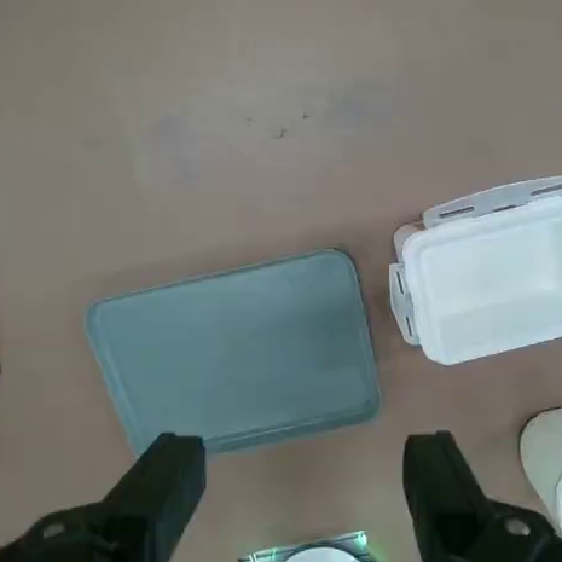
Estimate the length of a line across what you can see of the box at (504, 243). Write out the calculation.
True size ≈ 18.2 cm
Opposite edges: (490, 189), (530, 345)
Apparent size = √((530 - 490)² + (345 - 189)²) = 161 px
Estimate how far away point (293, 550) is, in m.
0.721
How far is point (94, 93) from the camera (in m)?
0.532
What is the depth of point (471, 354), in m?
0.527
